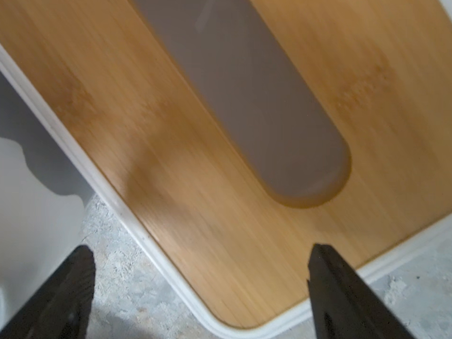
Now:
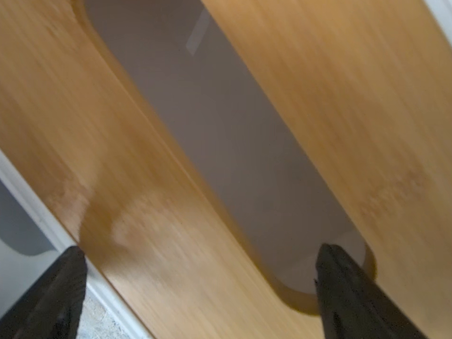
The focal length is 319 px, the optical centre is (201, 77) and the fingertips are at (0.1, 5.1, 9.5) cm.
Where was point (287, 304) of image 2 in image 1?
[272, 197]
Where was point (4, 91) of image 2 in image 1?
[19, 7]
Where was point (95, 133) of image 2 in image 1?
[100, 42]
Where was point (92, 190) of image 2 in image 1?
[97, 97]
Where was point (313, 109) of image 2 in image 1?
[291, 11]
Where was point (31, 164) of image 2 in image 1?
[42, 74]
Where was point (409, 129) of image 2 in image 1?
[375, 26]
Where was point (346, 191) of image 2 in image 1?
[322, 87]
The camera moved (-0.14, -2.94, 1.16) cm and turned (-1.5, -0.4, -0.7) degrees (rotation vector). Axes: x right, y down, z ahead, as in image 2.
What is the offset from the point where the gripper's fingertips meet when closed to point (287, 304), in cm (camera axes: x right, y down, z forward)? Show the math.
Match in image 1: (272, 197)
Lens distortion: small
With the camera's turn undone = (272, 197) rotated by (1.5, 0.4, 0.7) degrees = (272, 189)
Parallax in y = 189 - 304 = -115 px
Pixels from centre = 189 - 77 = 112 px
Depth = (focal length * move down - pixels from centre * move ahead) / parallax = (319 * (-2.94) - 112 * 1.16) / (-115) = (-937.86 - 129.92) / (-115) = -1067.78 / (-115) = 9.3 cm
Right of the camera ~ 2.5 cm
Down from the camera ~ 6.2 cm
Offset = (right, down, depth) - fingertips = (2.5, 6.2, 9.3) - (0.1, 5.1, 9.5) = (2.4, 1.1, -0.2) cm
Between the fingers? maybe
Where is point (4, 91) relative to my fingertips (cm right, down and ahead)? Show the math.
Match in image 1: (19, 7)
Lens distortion: small
With the camera's turn undone = (19, 7) rotated by (1.5, 0.4, 0.7) degrees = (22, -4)
Parallax in y = -4 - 91 = -95 px
Pixels from centre = -4 - 77 = -81 px
Depth = (focal length * move down - pixels from centre * move ahead) / parallax = (319 * (-2.94) - (-81) * 1.16) / (-95) = (-937.86 - (-93.96)) / (-95) = -843.9 / (-95) = 8.9 cm
Right of the camera = (x - centre x) * depth / focal length = (4 - 201) * 8.9 / 319 = -5.5 cm
Down from the camera = (y - centre y) * depth / focal length = (91 - 77) * 8.9 / 319 = 0.4 cm
Offset = (right, down, depth) - fingertips = (-5.5, 0.4, 8.9) - (0.1, 5.1, 9.5) = (-5.6, -4.7, -0.6) cm
Between the fingers? no
